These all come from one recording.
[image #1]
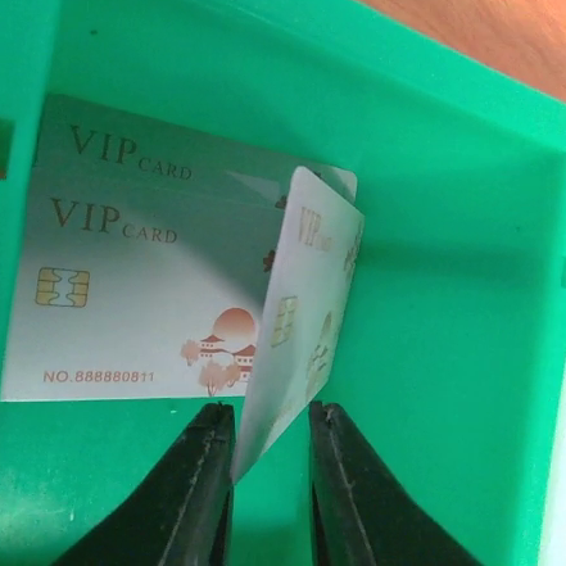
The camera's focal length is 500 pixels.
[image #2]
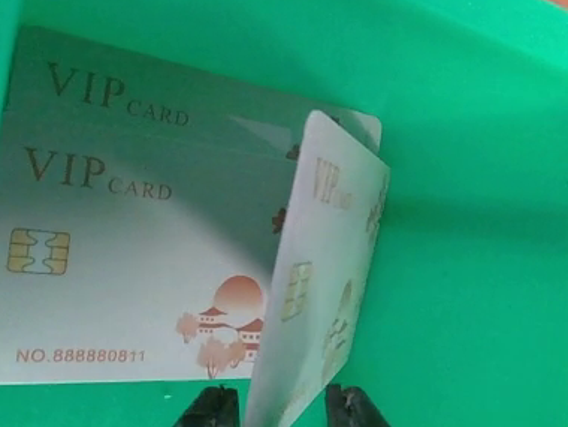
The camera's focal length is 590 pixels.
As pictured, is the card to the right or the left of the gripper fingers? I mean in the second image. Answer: left
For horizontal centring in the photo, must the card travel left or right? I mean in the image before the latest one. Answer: right
